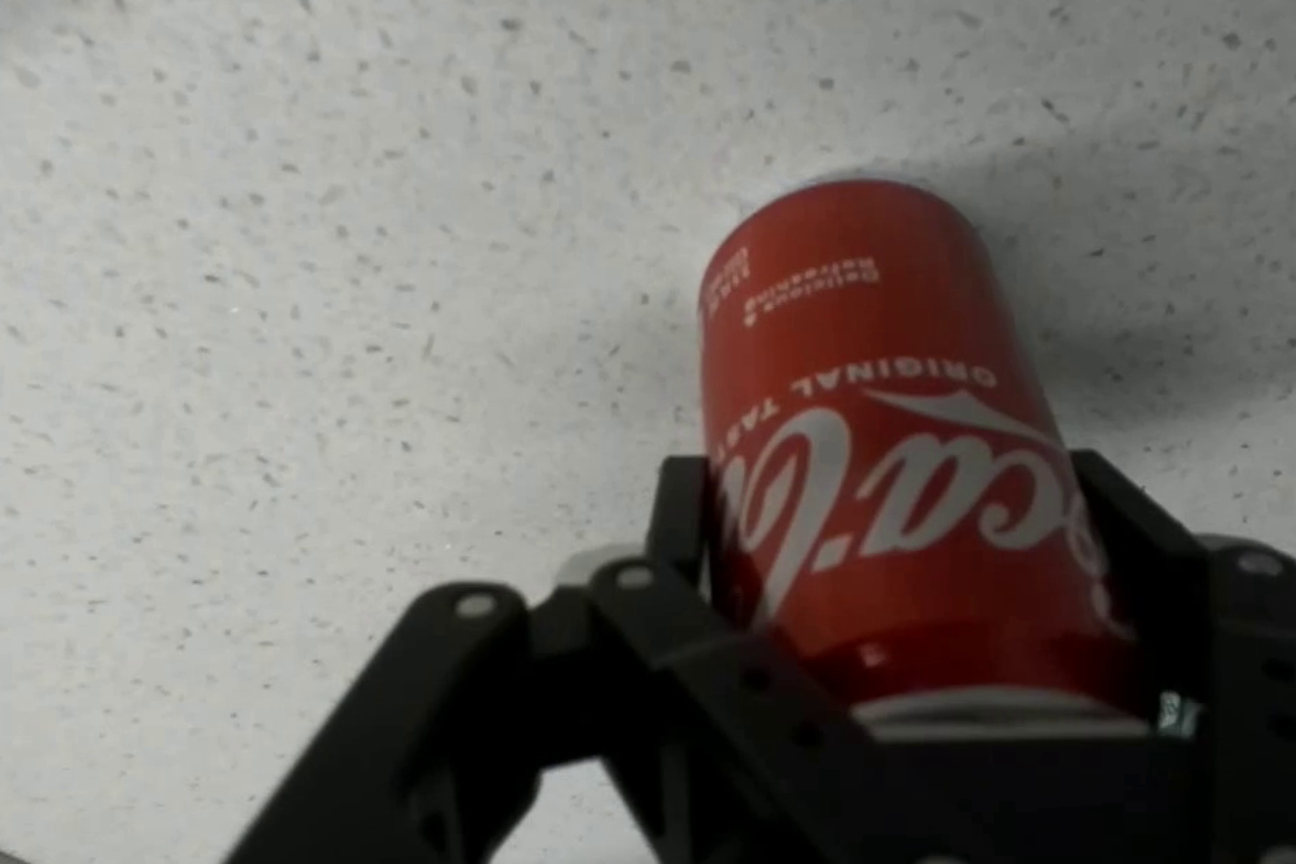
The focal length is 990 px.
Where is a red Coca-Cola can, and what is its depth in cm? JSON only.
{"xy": [909, 549], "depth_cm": 12.5}
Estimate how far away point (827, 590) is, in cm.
12.6
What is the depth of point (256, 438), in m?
0.220
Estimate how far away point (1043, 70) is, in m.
0.168
